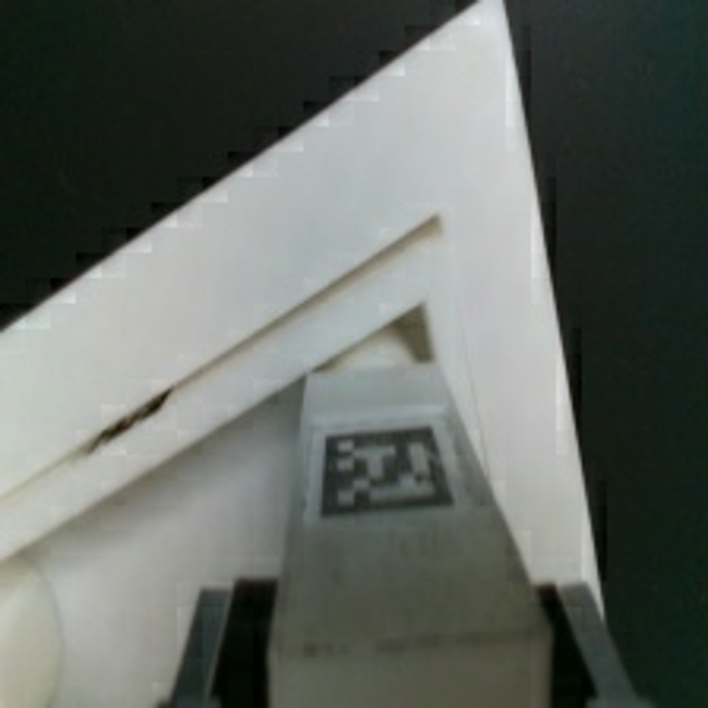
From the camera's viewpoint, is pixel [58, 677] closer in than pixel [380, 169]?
no

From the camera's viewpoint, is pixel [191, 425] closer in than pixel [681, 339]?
yes

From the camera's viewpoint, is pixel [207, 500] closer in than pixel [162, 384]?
no

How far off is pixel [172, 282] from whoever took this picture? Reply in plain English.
It's roughly 10.8 cm from the lens.

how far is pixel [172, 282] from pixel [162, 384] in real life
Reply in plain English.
It comes to 1.3 cm.

